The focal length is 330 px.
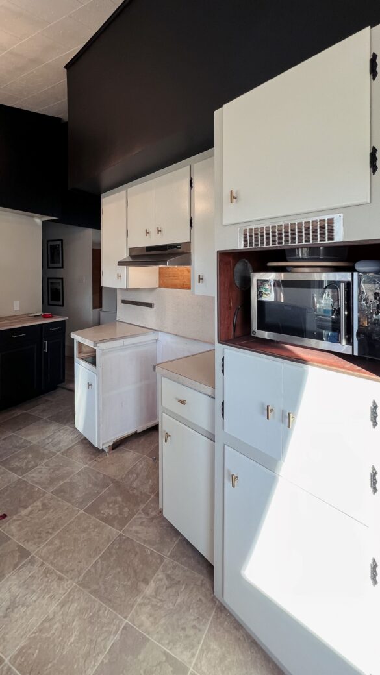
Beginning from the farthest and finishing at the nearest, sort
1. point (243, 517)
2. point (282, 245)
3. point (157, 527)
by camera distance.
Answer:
point (157, 527) → point (243, 517) → point (282, 245)

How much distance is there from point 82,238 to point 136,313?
3321 millimetres

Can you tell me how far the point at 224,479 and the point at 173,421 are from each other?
0.44m

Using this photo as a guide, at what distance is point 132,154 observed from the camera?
2.19m

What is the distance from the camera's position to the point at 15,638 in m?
1.37

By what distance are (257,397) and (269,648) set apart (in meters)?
0.97

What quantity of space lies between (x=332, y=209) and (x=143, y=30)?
2.00m

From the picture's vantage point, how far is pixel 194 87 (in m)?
1.77

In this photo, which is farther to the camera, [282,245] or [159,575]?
[159,575]

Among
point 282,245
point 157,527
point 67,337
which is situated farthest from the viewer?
point 67,337

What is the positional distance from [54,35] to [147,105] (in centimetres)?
101

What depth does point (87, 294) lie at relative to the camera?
613cm

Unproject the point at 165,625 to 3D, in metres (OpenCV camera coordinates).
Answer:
(-0.11, 1.26, 1.42)

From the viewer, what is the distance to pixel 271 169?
1105 mm

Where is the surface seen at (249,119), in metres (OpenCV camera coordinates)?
(0.21, -0.78, 1.16)

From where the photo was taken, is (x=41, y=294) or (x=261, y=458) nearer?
(x=261, y=458)

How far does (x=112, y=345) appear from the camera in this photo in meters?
2.76

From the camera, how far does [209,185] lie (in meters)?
2.09

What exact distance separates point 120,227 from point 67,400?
7.56 feet

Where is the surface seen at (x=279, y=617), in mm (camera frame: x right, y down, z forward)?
(330, 1033, 1199)

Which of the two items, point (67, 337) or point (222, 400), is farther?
point (67, 337)

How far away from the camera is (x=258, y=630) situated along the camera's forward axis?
50.7 inches

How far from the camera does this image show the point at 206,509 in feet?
5.26
